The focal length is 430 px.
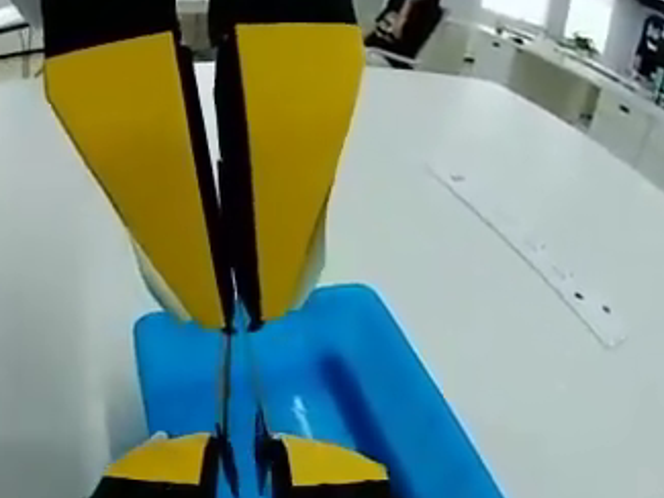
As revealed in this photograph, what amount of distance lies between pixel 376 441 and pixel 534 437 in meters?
0.105

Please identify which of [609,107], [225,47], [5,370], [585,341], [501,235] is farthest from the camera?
[609,107]

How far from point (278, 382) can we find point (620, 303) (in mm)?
338

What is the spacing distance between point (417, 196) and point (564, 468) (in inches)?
11.43

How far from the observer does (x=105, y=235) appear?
29.6cm

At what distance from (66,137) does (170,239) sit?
1.538 feet

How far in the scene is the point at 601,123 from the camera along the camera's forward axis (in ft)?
7.110

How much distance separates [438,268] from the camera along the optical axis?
341 millimetres

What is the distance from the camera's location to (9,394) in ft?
0.572

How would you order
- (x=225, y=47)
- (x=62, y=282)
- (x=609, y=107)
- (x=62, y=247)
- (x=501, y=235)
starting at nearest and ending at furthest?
(x=225, y=47) → (x=62, y=282) → (x=62, y=247) → (x=501, y=235) → (x=609, y=107)

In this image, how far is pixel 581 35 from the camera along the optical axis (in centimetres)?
457.5

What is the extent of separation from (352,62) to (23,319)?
0.839 ft

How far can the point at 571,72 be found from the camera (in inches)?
93.06

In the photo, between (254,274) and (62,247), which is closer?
(254,274)

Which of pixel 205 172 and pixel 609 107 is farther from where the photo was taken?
pixel 609 107

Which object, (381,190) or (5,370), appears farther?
(381,190)

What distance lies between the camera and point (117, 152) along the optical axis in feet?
0.183

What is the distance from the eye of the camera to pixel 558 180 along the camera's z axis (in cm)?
56.2

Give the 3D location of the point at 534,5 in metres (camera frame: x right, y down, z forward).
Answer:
(2.663, -2.947, 4.350)

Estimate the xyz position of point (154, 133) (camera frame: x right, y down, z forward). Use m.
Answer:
(-0.025, -0.017, 0.057)

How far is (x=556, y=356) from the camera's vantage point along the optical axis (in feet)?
0.936

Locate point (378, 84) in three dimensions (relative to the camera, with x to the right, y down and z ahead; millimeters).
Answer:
(96, -303, 765)

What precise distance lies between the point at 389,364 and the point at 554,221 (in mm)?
348
